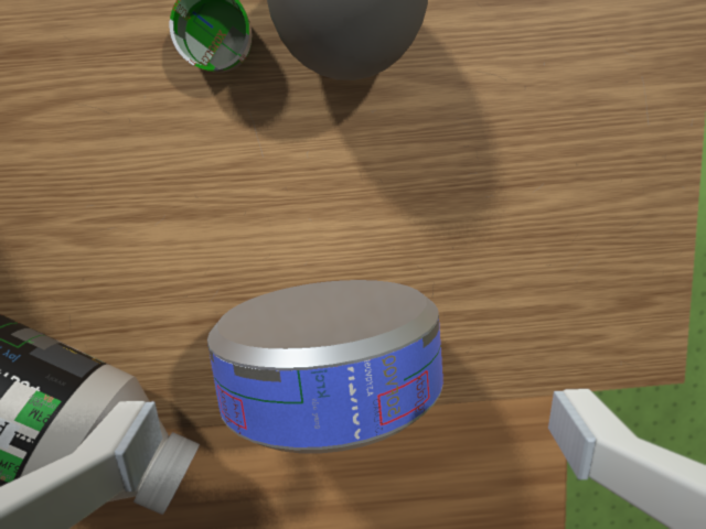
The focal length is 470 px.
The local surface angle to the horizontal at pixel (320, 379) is 0°.
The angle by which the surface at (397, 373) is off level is 31°.
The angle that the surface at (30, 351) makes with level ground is 81°.
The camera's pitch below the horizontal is 78°.
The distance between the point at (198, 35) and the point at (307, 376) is 145 mm.
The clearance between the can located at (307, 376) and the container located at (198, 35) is 92 mm.
